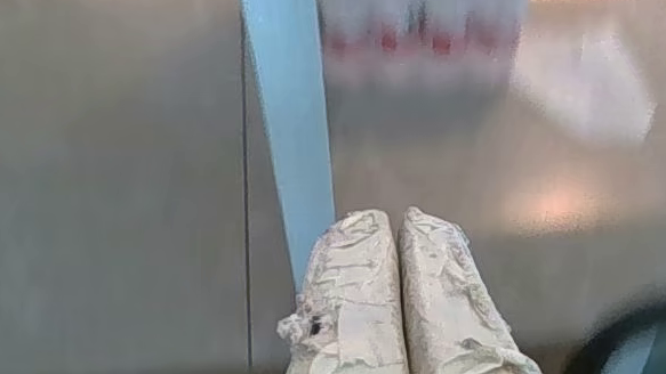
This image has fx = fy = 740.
How much more distant from the viewpoint is the spot at (x=206, y=362) than the spot at (x=282, y=11)? 365 mm
Work out whether the spot at (x=160, y=94) or the spot at (x=48, y=290) is the more distant one. The spot at (x=160, y=94)
If I'm looking through this camera, how far away is the spot at (x=513, y=192)? 926 mm
Compute the depth of the spot at (x=618, y=50) in camera coordinates. 1075 mm
How far does the camera sit from the spot at (x=633, y=200)? 914 mm
Estimate the real-world distance between the spot at (x=206, y=362) and the spot at (x=160, y=94). 411 mm
